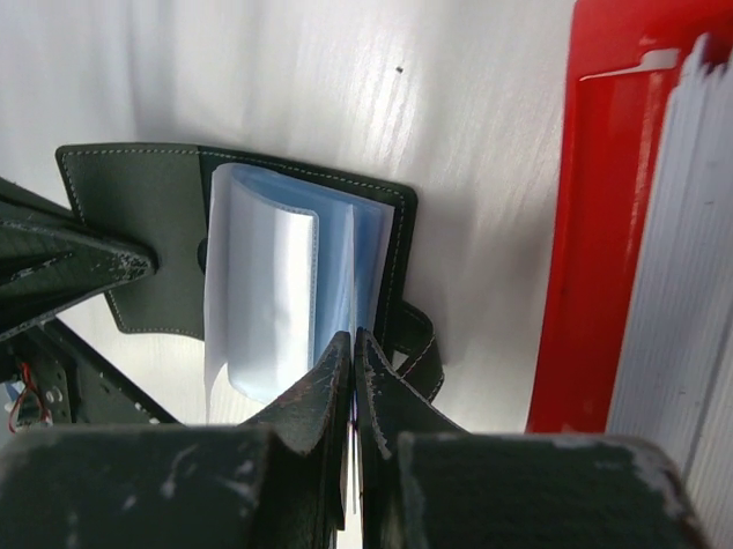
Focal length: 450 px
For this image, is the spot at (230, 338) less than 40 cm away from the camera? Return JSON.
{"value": true}
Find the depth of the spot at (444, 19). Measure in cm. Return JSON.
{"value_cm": 13.2}
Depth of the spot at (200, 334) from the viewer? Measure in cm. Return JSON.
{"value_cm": 24.0}
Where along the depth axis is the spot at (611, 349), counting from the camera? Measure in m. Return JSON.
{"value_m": 0.089}
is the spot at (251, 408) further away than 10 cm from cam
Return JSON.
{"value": true}
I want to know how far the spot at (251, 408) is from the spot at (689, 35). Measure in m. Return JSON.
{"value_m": 0.231}
